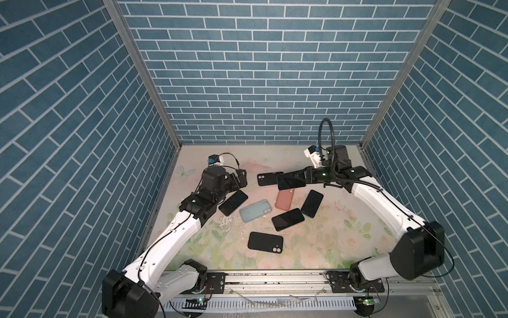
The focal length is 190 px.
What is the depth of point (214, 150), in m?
1.219
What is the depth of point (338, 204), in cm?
97.7
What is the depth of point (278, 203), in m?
0.976
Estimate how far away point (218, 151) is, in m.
1.212
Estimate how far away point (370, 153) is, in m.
1.220
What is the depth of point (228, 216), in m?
0.926
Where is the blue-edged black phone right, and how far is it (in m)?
(310, 209), 0.940 m
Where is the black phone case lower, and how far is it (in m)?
(258, 241), 0.856 m
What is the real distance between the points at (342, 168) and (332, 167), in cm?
3.4
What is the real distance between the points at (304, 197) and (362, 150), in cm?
56.6
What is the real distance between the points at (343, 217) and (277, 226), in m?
0.325
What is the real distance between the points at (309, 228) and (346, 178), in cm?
39.9
